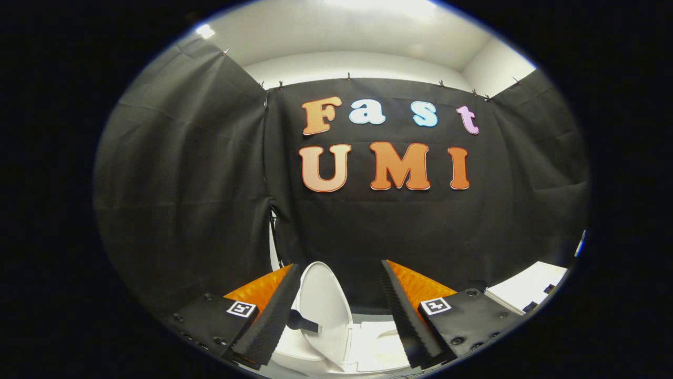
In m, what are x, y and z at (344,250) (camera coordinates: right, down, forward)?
(0.014, 0.421, 1.114)

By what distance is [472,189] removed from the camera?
3.278 feet

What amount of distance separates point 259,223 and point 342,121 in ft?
3.274

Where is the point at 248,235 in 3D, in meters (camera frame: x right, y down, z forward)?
(-0.608, 0.286, 0.979)

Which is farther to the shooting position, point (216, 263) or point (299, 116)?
point (299, 116)

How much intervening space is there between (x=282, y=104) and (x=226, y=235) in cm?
117.1

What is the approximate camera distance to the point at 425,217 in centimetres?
103.1

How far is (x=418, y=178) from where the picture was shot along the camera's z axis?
40.60 inches

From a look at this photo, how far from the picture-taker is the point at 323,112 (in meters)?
1.121

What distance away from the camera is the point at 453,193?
101.4cm

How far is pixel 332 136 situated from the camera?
1.109 m

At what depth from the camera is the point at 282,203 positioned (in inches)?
46.28

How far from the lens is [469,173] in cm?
100.2

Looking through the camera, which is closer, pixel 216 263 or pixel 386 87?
pixel 216 263

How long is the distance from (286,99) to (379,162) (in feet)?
3.139

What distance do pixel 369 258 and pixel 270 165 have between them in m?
1.034

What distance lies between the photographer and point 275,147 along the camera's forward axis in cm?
116.5

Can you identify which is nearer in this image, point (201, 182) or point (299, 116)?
point (201, 182)

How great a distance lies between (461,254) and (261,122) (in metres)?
1.940

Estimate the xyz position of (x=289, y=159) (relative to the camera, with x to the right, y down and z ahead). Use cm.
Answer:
(-36.9, -30.3, 115.8)

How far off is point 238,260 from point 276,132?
1059 mm
